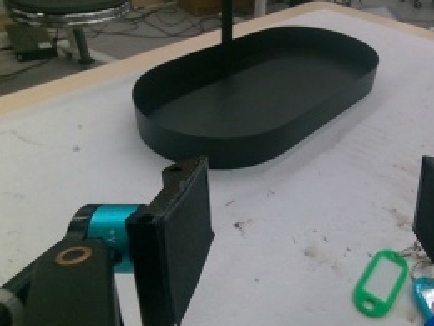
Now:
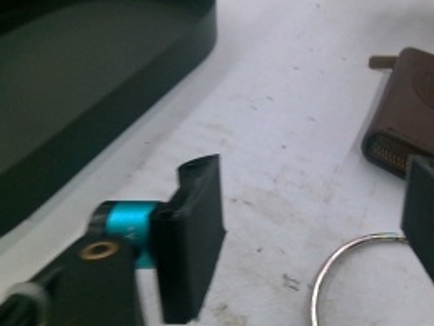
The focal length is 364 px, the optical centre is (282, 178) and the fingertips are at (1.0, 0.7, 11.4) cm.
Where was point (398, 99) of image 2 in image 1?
out of view
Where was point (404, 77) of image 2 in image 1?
out of view
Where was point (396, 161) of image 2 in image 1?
out of view
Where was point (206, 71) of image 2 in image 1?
[368, 101]
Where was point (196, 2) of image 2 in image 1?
[362, 65]
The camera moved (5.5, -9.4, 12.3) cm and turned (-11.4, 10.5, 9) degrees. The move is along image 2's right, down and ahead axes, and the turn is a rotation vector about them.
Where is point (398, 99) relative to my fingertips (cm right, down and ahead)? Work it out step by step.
In image 1: out of view, so can't triangulate
Depth by eye ≈ 21.2 cm
Right of the camera = (x - centre x) × depth / focal length = (398 - 282) × 21.2 / 364 = 6.8 cm
Down from the camera = (y - centre y) × depth / focal length = (99 - 178) × 21.2 / 364 = -4.6 cm
From the fingertips = (right, down, depth) - fingertips = (6.8, -4.6, 21.2) - (1.0, 0.7, 11.4) = (5.8, -5.3, 9.8) cm
Would the fingertips close on that exact spot? no
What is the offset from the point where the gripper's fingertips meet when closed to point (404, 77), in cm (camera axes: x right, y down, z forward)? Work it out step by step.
In image 1: out of view, so can't triangulate
Depth by eye ≈ 22.6 cm
Right of the camera = (x - centre x) × depth / focal length = (404 - 282) × 22.6 / 364 = 7.6 cm
Down from the camera = (y - centre y) × depth / focal length = (77 - 178) × 22.6 / 364 = -6.3 cm
From the fingertips = (right, down, depth) - fingertips = (7.6, -6.3, 22.6) - (1.0, 0.7, 11.4) = (6.6, -7.0, 11.2) cm
Would the fingertips close on that exact spot? no
